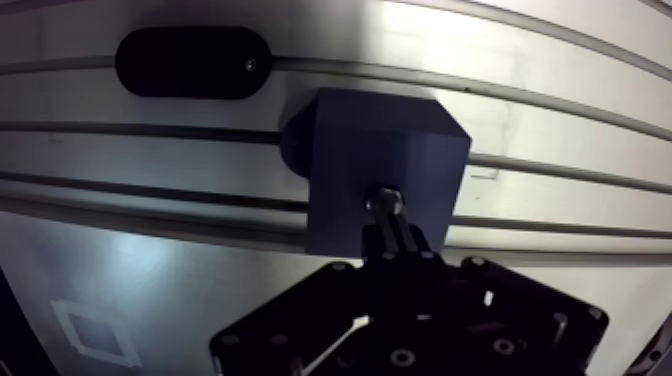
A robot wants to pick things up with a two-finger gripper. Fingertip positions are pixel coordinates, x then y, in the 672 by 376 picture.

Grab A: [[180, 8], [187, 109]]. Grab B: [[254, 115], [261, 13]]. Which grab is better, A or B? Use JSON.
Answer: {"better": "A", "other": "slips"}

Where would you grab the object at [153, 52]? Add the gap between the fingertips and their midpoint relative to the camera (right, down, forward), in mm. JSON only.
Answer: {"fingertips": [[189, 6], [190, 113]], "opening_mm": 70, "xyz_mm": [-82, -81, 219]}

